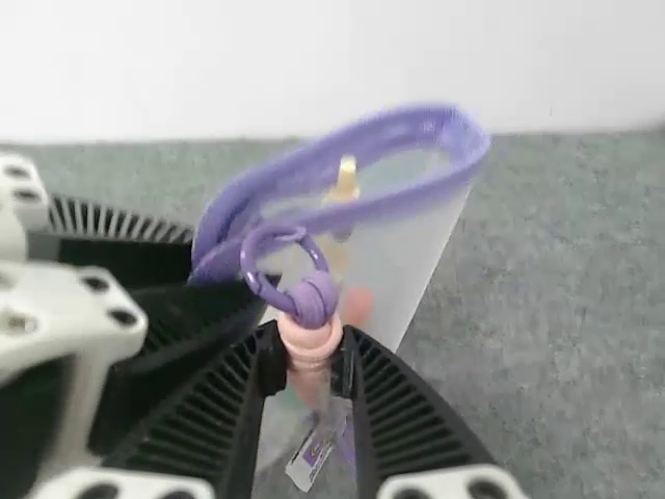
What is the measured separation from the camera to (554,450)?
0.290 metres

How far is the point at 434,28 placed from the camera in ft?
1.579

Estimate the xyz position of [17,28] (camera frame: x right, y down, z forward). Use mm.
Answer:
(-305, -209, 437)

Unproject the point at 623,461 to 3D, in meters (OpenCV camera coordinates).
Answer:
(0.172, 0.128, 0.284)

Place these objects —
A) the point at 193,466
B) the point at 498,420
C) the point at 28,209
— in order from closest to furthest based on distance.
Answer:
the point at 193,466, the point at 28,209, the point at 498,420

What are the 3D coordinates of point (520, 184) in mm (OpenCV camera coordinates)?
(168, -61, 440)

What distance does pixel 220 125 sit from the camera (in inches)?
20.57

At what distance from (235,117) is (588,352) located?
0.414m

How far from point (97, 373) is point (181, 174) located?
402 millimetres

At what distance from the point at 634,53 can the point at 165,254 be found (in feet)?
1.911

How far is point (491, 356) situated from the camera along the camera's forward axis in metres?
0.331

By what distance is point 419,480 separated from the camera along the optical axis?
74 millimetres

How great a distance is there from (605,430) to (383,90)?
389 millimetres

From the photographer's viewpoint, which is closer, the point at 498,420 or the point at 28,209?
the point at 28,209

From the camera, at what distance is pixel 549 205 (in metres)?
0.422

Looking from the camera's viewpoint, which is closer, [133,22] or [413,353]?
[413,353]

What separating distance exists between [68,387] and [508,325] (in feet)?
1.030

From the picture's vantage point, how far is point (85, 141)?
1.648 feet

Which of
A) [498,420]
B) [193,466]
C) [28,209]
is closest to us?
[193,466]

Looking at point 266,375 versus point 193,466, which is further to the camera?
point 266,375

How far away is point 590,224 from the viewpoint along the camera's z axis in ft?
1.334

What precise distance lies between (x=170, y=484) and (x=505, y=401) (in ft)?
0.921

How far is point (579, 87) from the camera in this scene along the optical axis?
1.783ft
